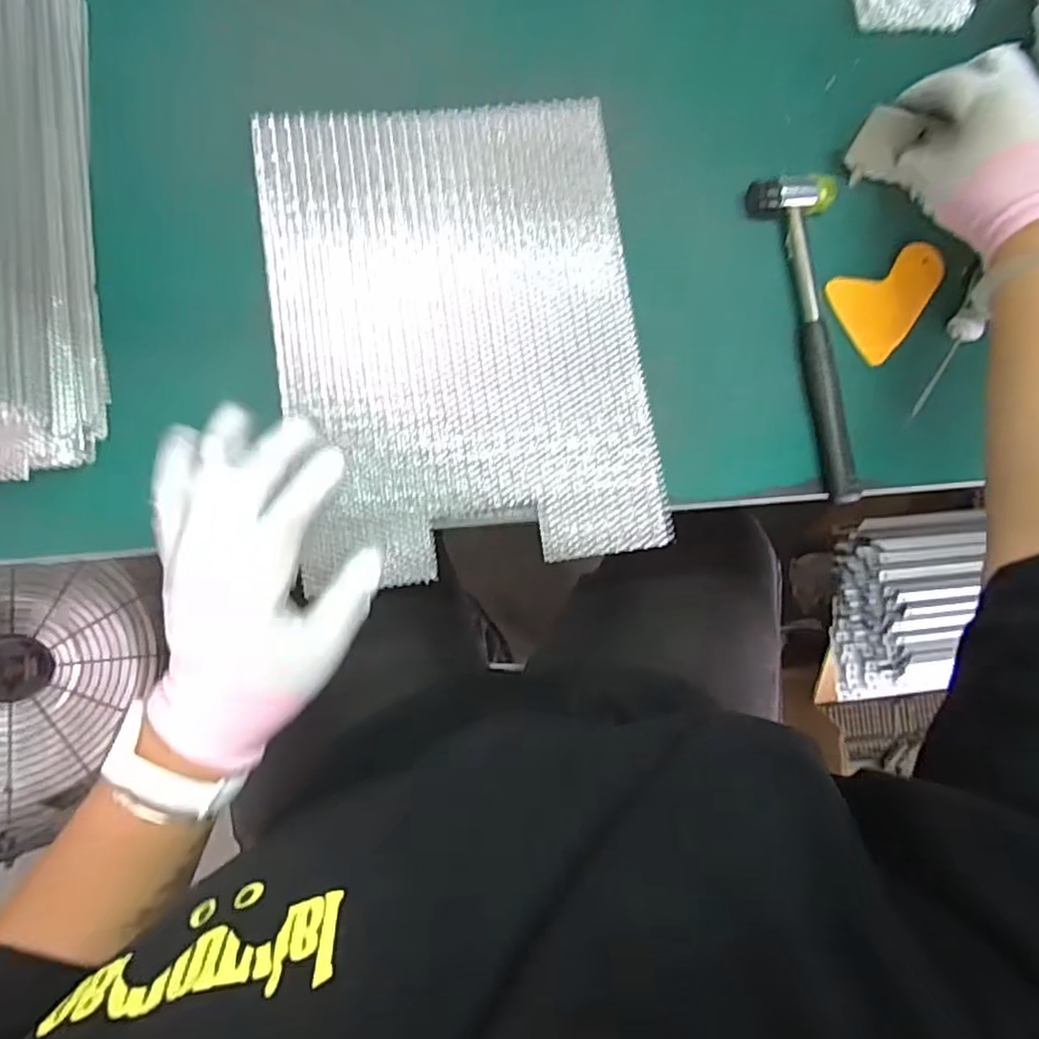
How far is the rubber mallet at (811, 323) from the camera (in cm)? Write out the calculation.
Opposite edges: (807, 177), (833, 503)
Physical size ≈ 23.9 cm
Size in the image = √((833 - 807)² + (503 - 177)²) = 327 px
Focal length ≈ 660 px
Depth = focal length · physical size / size in the image = 660 · 23.9 / 327 = 48.2 cm
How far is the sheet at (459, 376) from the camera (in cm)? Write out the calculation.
Opposite edges: (371, 113), (429, 582)
Physical size ≈ 33.2 cm
Size in the image = √((429 - 371)² + (582 - 113)²) = 473 px
Depth = focal length · physical size / size in the image = 660 · 33.2 / 473 = 46.3 cm
